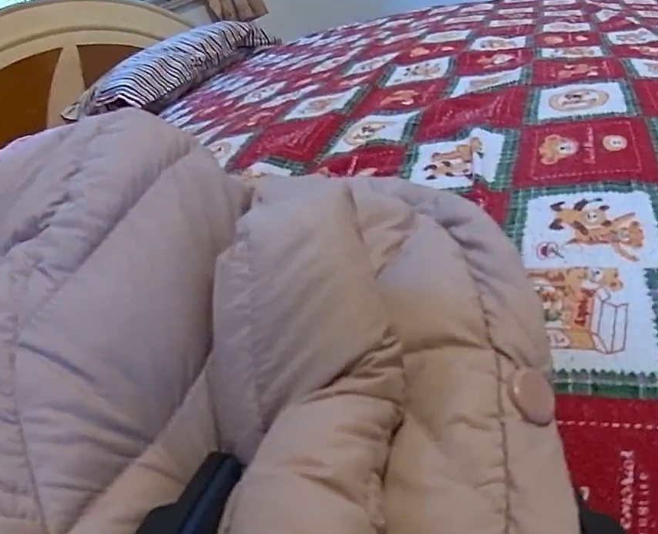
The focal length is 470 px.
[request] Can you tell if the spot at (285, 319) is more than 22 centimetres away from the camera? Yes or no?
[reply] No.
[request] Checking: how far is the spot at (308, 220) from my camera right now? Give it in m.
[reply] 0.11 metres.
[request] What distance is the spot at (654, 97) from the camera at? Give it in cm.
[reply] It's roughly 30 centimetres from the lens.
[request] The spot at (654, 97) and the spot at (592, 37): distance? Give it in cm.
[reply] Roughly 29 centimetres.
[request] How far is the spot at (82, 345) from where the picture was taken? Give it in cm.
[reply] Close to 11 centimetres.
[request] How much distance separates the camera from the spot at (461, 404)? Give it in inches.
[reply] The camera is 3 inches from the spot at (461, 404).
